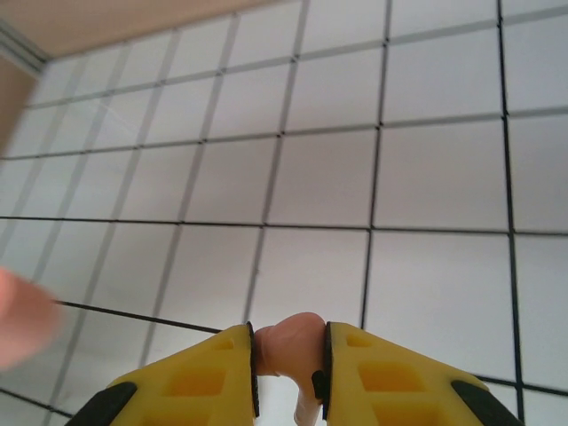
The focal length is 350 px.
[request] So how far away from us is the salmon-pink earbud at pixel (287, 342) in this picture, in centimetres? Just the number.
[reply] 8.5
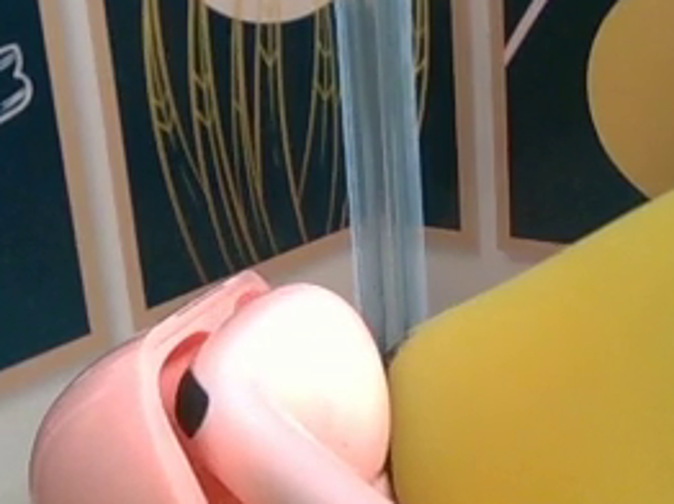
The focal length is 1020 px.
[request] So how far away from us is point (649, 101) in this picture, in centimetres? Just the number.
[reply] 65.8
